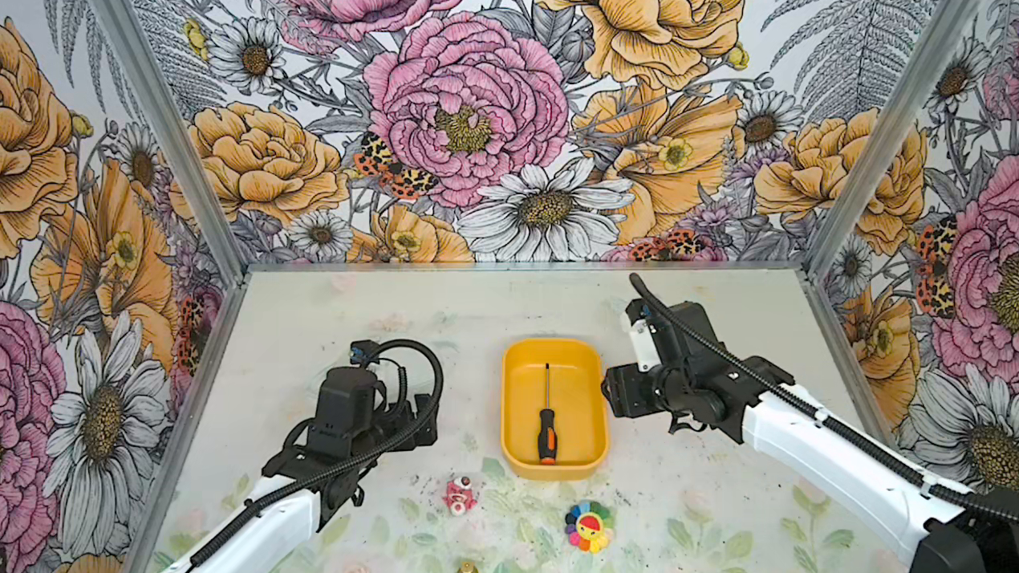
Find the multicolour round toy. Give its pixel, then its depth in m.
(589, 524), 0.880 m
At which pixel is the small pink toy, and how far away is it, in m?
(460, 498), 0.880 m
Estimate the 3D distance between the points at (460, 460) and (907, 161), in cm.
88.4
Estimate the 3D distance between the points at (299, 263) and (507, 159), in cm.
50.5
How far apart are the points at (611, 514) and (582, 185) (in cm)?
58.4
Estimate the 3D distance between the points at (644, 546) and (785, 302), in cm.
61.2
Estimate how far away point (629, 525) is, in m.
0.907
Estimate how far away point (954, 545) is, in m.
0.426
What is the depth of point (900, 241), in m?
1.028
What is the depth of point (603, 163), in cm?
109.8
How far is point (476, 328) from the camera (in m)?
1.145
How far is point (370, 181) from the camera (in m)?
1.127
